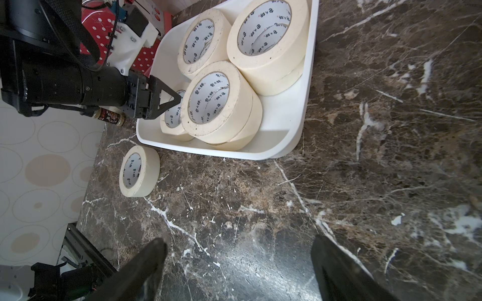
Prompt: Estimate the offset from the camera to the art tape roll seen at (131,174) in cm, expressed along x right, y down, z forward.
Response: (-28.4, 6.2, 44.0)

